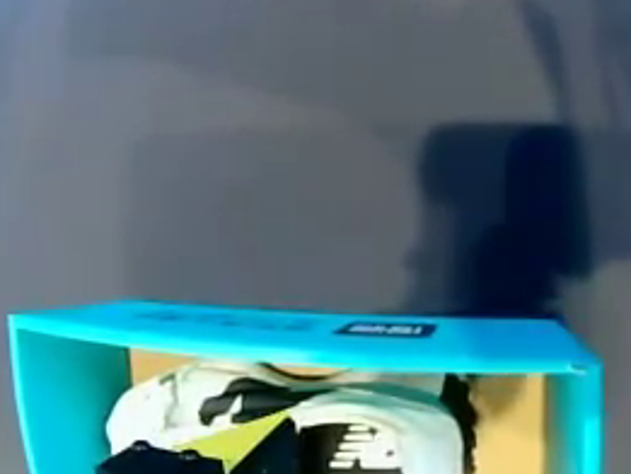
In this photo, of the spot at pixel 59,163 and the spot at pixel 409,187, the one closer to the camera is the spot at pixel 409,187.
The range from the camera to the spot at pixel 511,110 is 35 centimeters.
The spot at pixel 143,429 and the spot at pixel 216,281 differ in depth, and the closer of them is the spot at pixel 143,429.
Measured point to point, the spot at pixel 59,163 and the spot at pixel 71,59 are 11 centimeters apart.
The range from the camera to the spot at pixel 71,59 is 50 centimeters.
